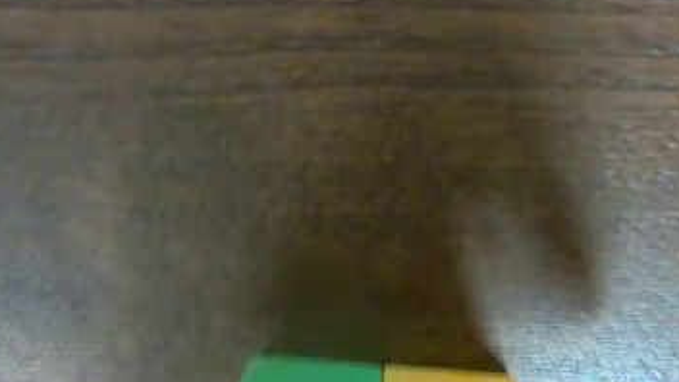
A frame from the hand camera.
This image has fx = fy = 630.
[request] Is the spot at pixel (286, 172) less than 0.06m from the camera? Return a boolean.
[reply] false
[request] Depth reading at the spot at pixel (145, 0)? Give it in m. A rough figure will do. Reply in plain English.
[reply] 0.11m or so.
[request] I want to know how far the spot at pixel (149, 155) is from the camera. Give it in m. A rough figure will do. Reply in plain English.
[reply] The spot at pixel (149, 155) sits about 0.11m away.
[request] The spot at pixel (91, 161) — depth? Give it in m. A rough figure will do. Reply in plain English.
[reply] About 0.11m.
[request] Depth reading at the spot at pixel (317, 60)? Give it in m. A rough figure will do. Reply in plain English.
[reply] Maybe 0.11m.
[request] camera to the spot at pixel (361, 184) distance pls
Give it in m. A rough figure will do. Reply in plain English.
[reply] The camera is 0.11m from the spot at pixel (361, 184).
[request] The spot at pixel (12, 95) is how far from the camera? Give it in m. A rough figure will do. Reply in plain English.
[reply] Close to 0.11m.
